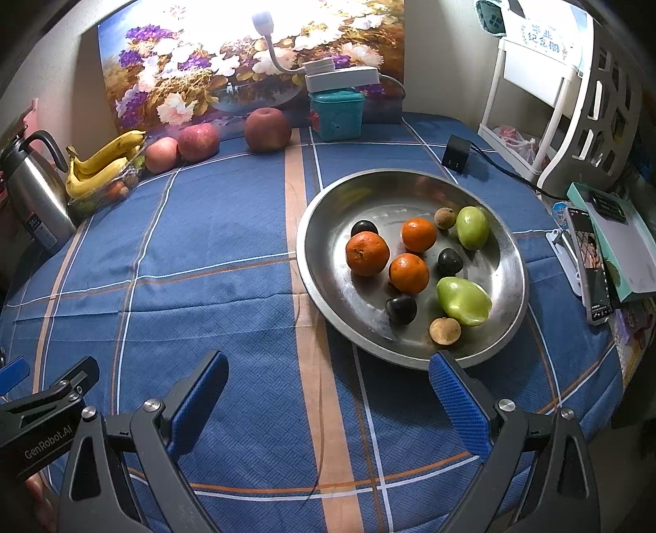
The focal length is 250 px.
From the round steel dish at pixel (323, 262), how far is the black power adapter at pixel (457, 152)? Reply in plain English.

Straight-line distance, the round steel dish at pixel (323, 262) to the black power adapter at pixel (457, 152): 28.4 centimeters.

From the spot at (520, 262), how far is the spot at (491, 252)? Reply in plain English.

Straight-line distance, the spot at (520, 262) to the spot at (491, 252): 4.0 centimeters.

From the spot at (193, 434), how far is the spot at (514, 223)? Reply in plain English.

Straight-line distance, the spot at (193, 434) to the spot at (514, 223): 40.6 centimeters.

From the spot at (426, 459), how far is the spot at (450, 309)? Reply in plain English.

Straight-line distance, the spot at (426, 459) to the spot at (450, 309): 12.6 centimeters.

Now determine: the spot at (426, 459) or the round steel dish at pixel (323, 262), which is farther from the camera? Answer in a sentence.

Depth comparison of the spot at (426, 459) and the round steel dish at pixel (323, 262): the farther is the round steel dish at pixel (323, 262).

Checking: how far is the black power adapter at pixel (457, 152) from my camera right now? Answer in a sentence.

Measured from the camera, the black power adapter at pixel (457, 152) is 31.3 centimeters away.

